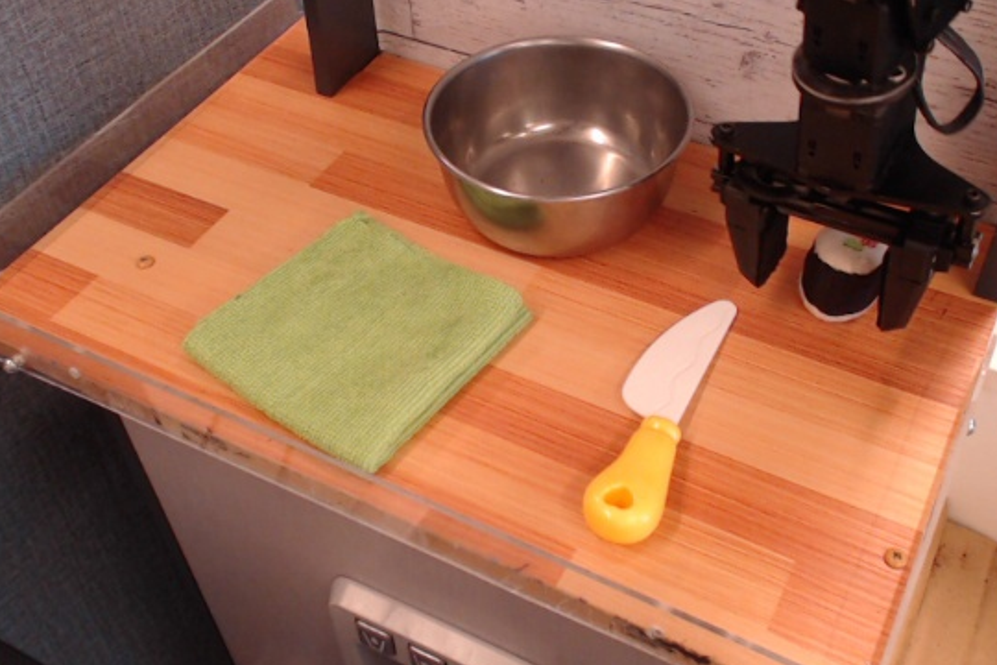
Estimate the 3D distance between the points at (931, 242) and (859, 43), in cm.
8.2
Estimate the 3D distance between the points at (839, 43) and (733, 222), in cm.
9.6
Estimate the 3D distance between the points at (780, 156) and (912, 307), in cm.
7.5
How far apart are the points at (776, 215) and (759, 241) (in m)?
0.02
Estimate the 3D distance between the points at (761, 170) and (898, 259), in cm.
6.0
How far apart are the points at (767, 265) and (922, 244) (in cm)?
7.5
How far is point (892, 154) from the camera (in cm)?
40.2
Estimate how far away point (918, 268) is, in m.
0.40
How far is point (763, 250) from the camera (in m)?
0.44
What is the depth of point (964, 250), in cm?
39.4
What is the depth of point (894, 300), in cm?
41.6
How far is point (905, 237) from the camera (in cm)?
40.1
